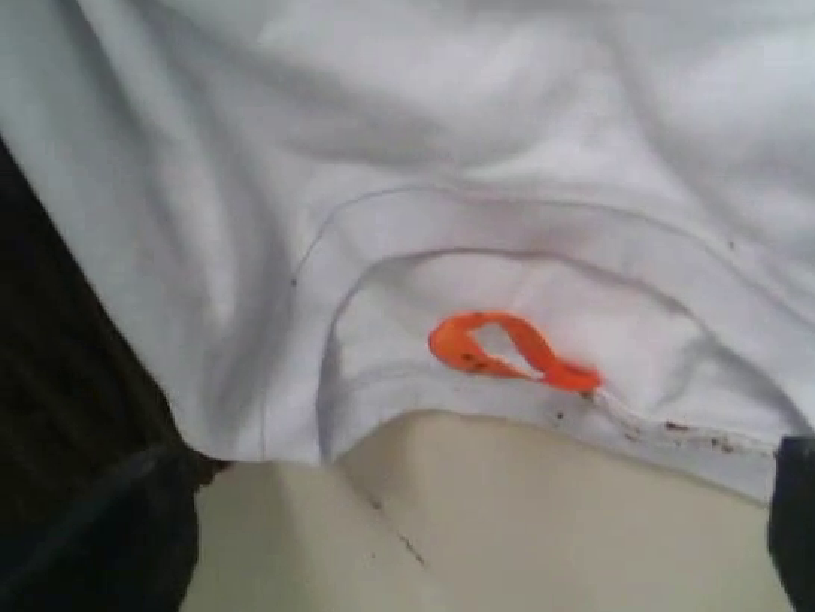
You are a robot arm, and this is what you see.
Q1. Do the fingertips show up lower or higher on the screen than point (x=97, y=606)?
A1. higher

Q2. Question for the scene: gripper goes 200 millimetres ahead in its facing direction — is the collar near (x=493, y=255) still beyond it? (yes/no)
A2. no

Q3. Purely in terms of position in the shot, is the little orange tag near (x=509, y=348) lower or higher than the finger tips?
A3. higher

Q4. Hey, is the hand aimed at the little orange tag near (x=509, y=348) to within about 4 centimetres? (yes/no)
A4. yes

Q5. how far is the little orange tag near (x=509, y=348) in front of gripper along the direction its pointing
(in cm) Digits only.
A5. 9.2

